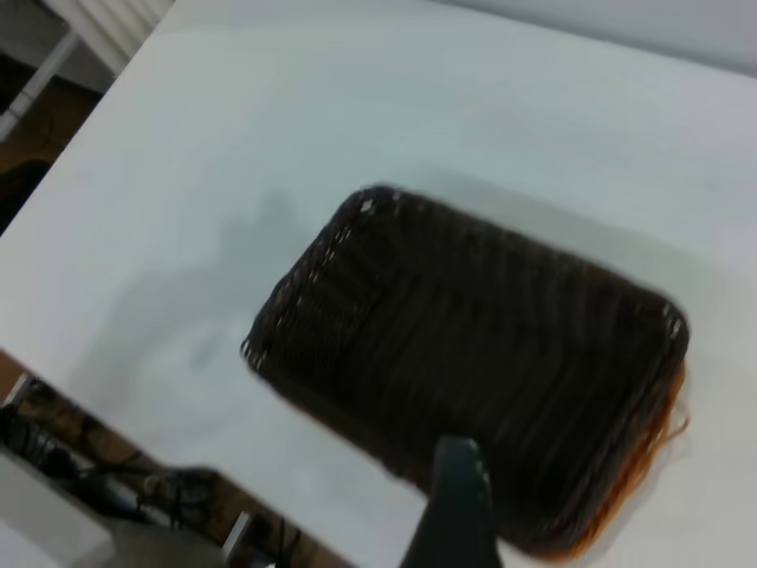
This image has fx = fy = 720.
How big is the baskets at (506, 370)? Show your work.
Physical size ≈ 32.3 cm
Endpoints: (307, 250), (653, 460)
Apparent size = √((653 − 307)² + (460 − 250)²) = 405 px
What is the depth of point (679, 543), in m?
0.553
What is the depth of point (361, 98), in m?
0.849
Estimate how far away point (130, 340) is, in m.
0.806
